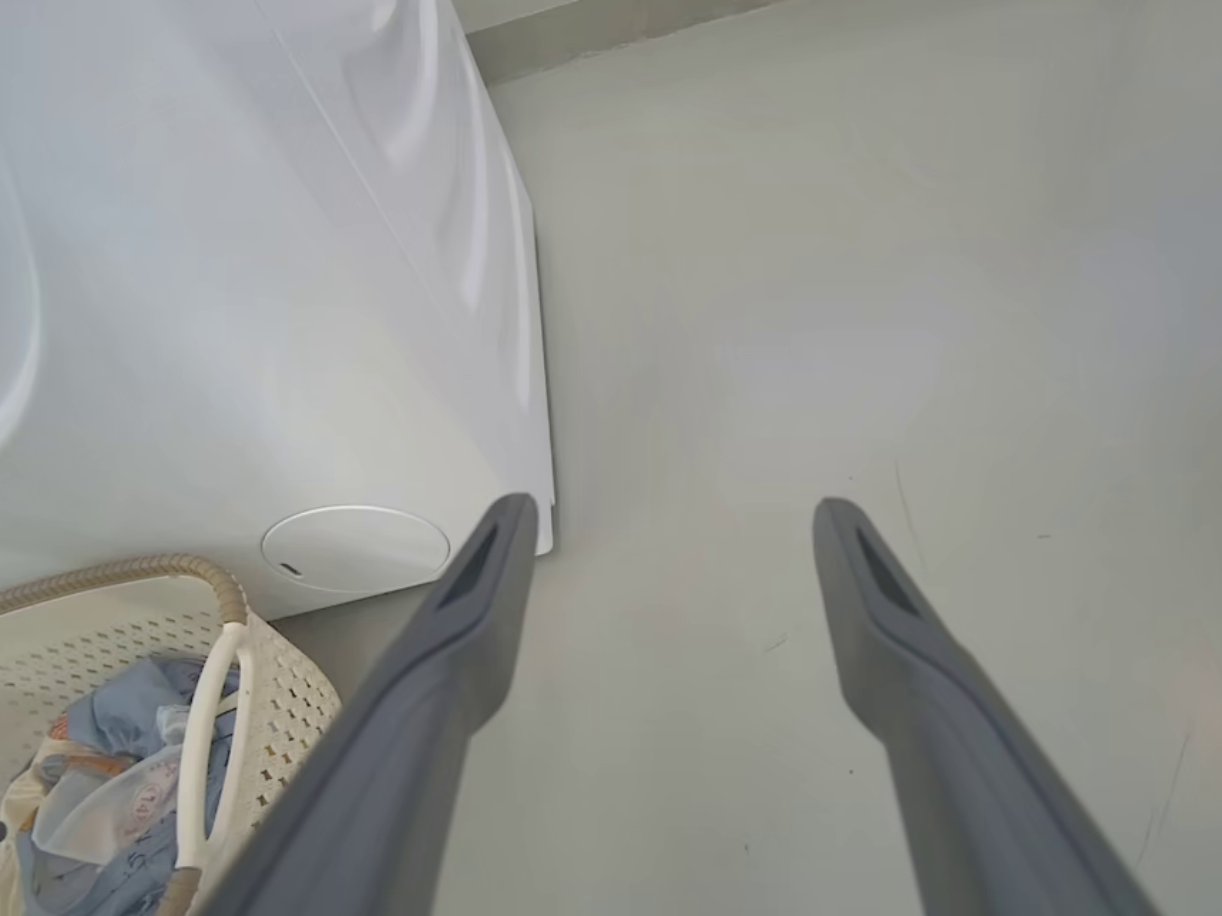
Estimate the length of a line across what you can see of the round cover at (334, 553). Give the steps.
Real size ~ 10.5 cm
Edges: (271, 568), (440, 530)
Size in the image = sqrt((440 - 271)**2 + (568 - 530)**2) = 173 px
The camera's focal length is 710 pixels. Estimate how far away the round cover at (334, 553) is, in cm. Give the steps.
Distance from the camera = focal length * real size / size in the image = 710 * 10.5 / 173 = 43.1 cm
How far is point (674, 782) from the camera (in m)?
0.38
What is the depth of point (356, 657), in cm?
45.8
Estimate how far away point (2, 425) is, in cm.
30.7
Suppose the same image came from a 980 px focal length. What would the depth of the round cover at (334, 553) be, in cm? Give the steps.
Distance from the camera = focal length * real size / size in the image = 980 * 10.5 / 173 = 59.5 cm
